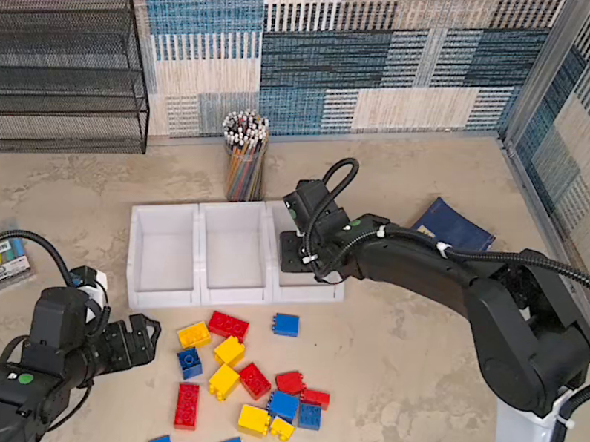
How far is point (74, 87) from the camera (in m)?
1.160
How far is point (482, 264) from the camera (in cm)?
56.0
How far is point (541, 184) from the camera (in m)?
1.167
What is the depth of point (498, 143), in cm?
122.8
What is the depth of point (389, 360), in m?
0.918
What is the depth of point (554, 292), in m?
0.530
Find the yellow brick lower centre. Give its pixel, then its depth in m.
(225, 379), 0.871 m
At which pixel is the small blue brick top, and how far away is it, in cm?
(283, 325), 94.5 cm
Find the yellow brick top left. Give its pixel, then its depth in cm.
(197, 337), 93.2 cm
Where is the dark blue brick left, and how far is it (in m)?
(190, 360), 0.875 m
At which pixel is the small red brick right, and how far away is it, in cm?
(313, 396), 87.5 cm
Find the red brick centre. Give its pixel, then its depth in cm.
(251, 378), 88.4 cm
